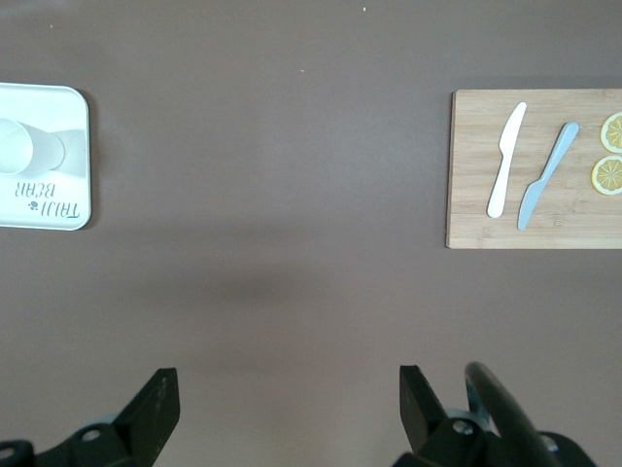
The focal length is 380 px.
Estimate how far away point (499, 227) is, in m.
0.578
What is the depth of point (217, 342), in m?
0.626
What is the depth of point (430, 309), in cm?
61.1
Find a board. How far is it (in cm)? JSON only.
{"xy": [573, 216], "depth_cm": 57.4}
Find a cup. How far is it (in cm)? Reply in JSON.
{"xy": [29, 150], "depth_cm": 50.5}
